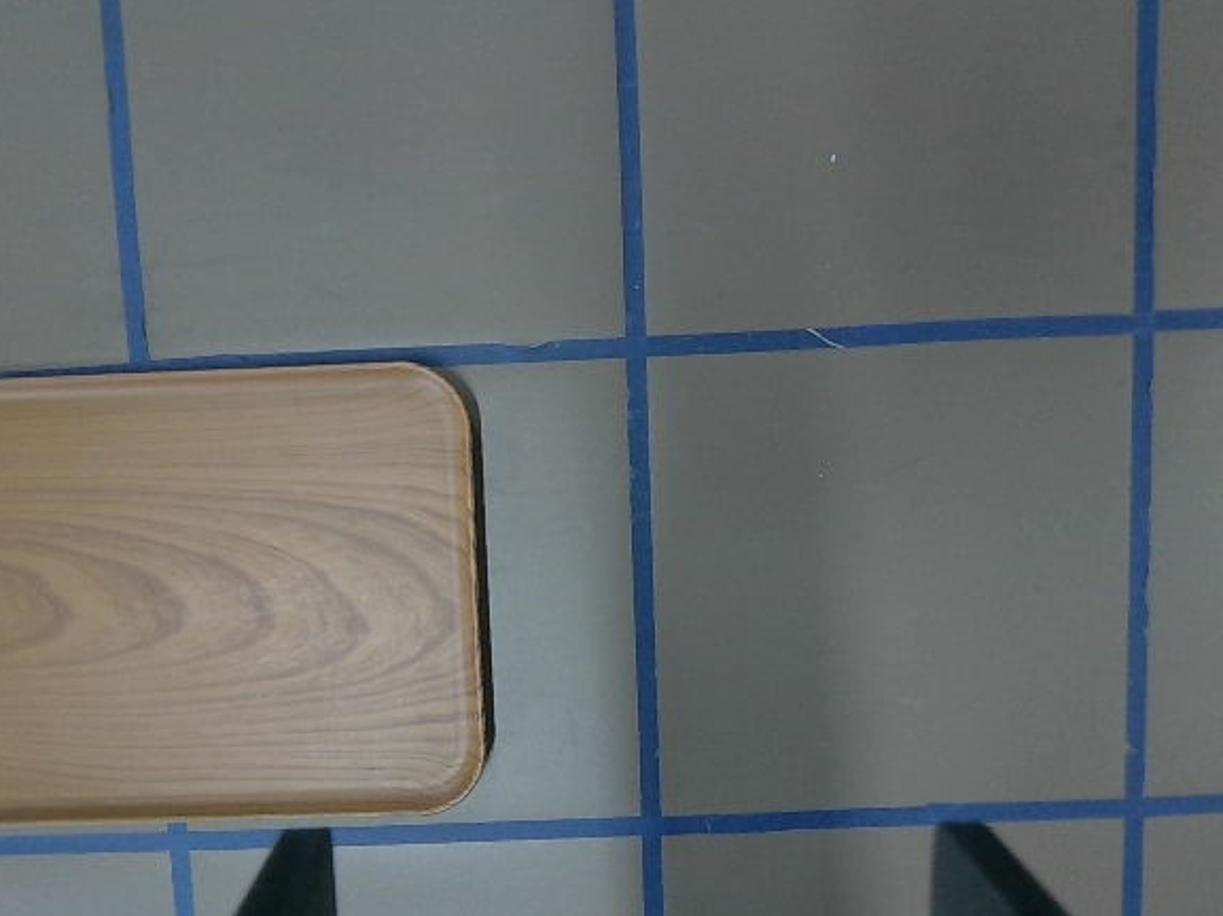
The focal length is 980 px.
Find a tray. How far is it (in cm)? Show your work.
Location: (166, 594)
Endpoints: (162, 373), (180, 816)
Size in the image = √((180 − 162)² + (816 − 373)²) = 443 px
Physical size ≈ 22.6 cm
Distance from the camera = focal length × physical size ÷ size in the image = 980 × 22.6 ÷ 443 = 50.0 cm
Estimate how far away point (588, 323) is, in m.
0.477
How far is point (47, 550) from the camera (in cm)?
49.2
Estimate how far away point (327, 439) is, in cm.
48.4
